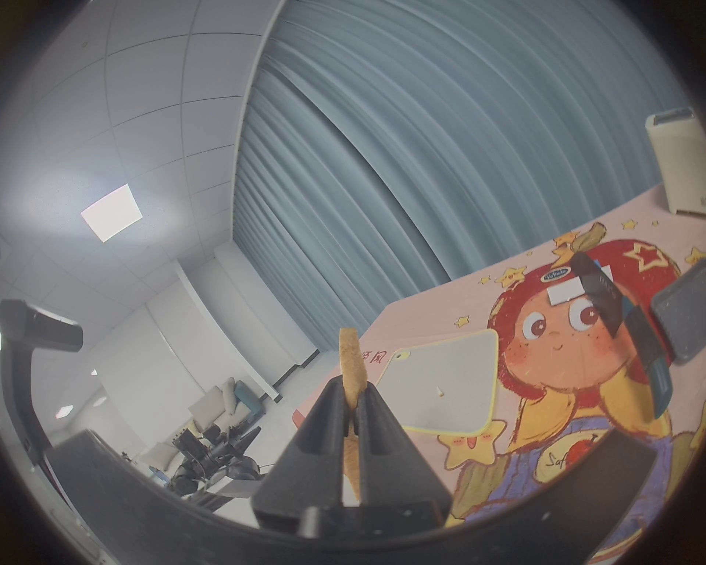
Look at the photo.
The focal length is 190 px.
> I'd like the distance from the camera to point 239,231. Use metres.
I'd say 3.016 m.
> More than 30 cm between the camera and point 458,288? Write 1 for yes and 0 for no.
1
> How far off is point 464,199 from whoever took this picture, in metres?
Roughly 0.858 m from the viewpoint.
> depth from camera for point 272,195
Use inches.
71.8 in.
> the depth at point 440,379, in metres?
Approximately 0.289 m.
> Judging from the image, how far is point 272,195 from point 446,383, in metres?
They're about 2.141 m apart.
